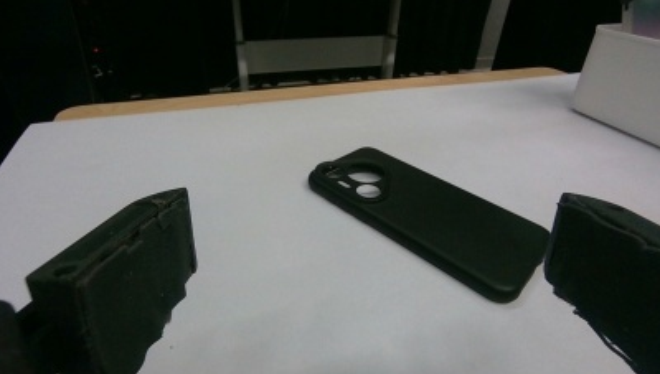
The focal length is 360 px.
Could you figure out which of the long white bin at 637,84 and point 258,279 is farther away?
long white bin at 637,84
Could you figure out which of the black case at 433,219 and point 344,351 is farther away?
black case at 433,219
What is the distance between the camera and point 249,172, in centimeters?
29.5
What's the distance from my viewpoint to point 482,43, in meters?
2.517
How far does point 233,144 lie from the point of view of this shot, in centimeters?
33.5
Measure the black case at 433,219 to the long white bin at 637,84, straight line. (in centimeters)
30.7
